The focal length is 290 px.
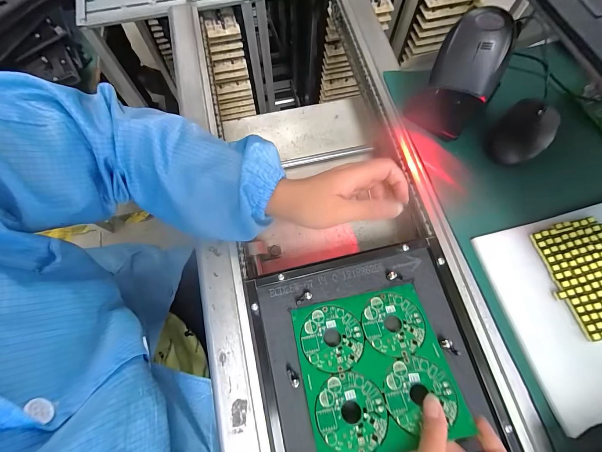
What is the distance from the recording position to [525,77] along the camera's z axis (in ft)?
1.361

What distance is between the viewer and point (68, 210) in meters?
0.277

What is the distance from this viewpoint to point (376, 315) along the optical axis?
0.318m

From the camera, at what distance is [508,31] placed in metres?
0.282

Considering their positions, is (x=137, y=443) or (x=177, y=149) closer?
(x=137, y=443)

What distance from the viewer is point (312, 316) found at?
0.320 metres

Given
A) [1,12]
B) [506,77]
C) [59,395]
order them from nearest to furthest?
[59,395] → [506,77] → [1,12]

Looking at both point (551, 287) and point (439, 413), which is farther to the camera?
point (551, 287)

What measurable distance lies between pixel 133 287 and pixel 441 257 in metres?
0.443

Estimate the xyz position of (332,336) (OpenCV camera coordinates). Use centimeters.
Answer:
(3.5, 12.3, 31.8)

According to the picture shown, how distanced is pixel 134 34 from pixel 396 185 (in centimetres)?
146.9

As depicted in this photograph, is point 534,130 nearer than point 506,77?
Yes

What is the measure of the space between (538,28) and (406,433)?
1.938 feet

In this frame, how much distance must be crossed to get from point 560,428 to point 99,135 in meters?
0.535

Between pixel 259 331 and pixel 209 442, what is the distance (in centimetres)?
22.0

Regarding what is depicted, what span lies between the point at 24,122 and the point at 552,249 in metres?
0.543

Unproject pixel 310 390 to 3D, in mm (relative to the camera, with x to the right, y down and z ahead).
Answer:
(9, 163, 283)

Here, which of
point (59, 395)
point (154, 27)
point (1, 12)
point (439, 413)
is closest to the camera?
point (59, 395)

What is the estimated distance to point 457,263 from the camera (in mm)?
336

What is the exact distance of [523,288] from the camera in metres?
0.324

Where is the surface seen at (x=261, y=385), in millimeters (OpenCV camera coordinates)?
(-41, 168, 301)

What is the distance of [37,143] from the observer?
0.244m

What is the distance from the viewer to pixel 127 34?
1229mm
